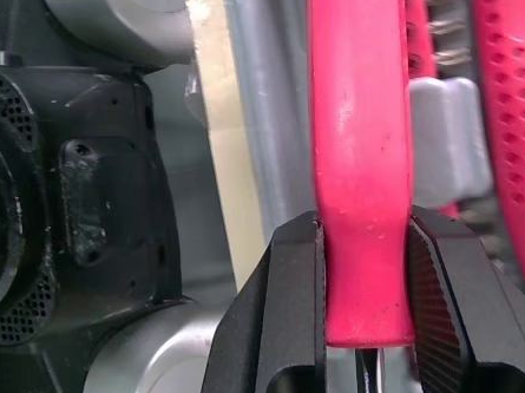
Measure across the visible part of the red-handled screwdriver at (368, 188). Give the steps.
Actual size ≈ 1.8 cm
Endpoints: (316, 191), (411, 186)
Size in pixels = √((411 - 316)² + (191 - 186)²) = 95 px
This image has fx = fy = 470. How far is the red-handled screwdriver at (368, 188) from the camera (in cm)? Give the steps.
Depth = focal length · actual size / size in pixels = 470 · 1.8 / 95 = 8.9 cm
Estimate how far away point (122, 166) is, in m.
0.251
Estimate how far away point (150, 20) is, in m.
0.266
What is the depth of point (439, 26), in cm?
11.9
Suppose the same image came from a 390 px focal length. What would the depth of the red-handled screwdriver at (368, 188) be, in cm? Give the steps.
Depth = focal length · actual size / size in pixels = 390 · 1.8 / 95 = 7.4 cm
